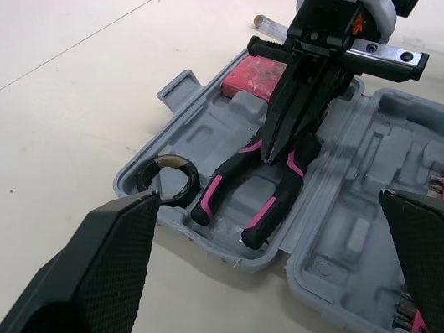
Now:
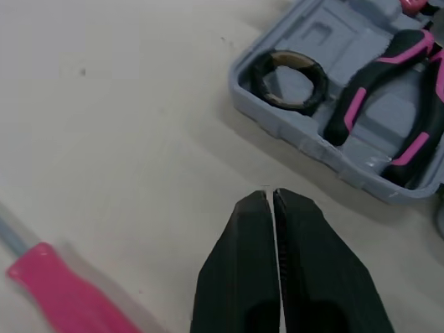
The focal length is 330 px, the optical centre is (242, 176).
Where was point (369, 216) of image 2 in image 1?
[221, 286]
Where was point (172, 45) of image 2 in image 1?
[79, 162]
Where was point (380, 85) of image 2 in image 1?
[245, 171]
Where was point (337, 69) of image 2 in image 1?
[204, 164]
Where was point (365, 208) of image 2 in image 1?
[219, 279]
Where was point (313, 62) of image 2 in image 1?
[187, 161]
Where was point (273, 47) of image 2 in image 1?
[156, 153]
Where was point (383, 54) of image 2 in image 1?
[245, 146]
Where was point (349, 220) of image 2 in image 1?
[204, 291]
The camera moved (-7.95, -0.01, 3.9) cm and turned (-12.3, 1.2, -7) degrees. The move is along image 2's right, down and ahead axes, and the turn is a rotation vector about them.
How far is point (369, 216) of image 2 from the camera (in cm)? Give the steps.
Same point in image 1: (221, 286)
Lens distortion: small
Corrected for the turn = (221, 286) rotated by (12.3, -1.2, 7) degrees = (207, 208)
Disparity in x = 207 - 369 = -162 px
Pixels from centre = 207 - 242 = -35 px
Depth = (focal length × move right - pixels from centre × move ahead) / disparity = (330 × (-7.95) - (-35) × 3.9) / (-162) = (-2623.5 - (-136.5)) / (-162) = -2487 / (-162) = 15.4 cm
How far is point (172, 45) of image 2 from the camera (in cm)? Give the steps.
Same point in image 1: (79, 162)
Lens distortion: small
Corrected for the turn = (79, 162) rotated by (12.3, -1.2, 7) degrees = (71, 67)
Disparity in x = 71 - 172 = -101 px
Pixels from centre = 71 - 242 = -171 px
Depth = (focal length × move right - pixels from centre × move ahead) / disparity = (330 × (-7.95) - (-171) × 3.9) / (-101) = (-2623.5 - (-666.9)) / (-101) = -1956.6 / (-101) = 19.4 cm
